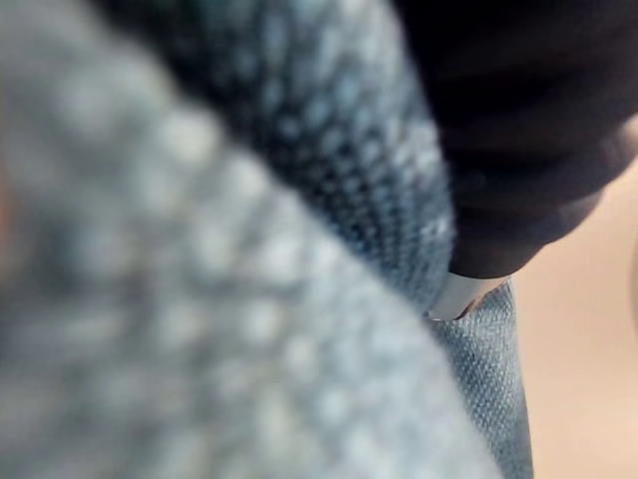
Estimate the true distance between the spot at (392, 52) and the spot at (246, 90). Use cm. 3.2 cm
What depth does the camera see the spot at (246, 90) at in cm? 6.2 cm
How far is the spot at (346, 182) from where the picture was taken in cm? 7.0 cm
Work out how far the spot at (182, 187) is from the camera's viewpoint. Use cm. 4.7 cm
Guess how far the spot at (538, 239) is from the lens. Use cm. 8.3 cm
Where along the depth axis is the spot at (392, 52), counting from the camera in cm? 6.5 cm
